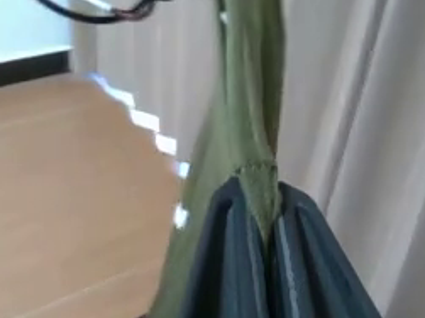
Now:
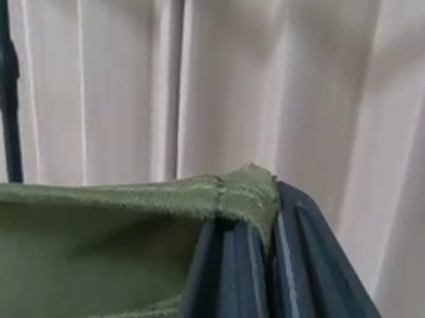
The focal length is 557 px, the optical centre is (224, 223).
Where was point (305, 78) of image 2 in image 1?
out of view
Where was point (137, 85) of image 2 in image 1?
out of view
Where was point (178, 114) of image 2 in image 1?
[383, 12]
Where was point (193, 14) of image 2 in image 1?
out of view
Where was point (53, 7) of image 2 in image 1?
out of view
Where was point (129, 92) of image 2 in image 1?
out of view
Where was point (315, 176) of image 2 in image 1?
out of view
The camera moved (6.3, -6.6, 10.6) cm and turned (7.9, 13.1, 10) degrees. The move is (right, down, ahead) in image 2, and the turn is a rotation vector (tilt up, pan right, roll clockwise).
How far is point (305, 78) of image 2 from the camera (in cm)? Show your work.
Match in image 1: out of view, so can't triangulate
Depth by eye: about 71.0 cm
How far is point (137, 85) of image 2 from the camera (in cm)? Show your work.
Match in image 1: out of view, so can't triangulate
Depth by eye: about 85.0 cm
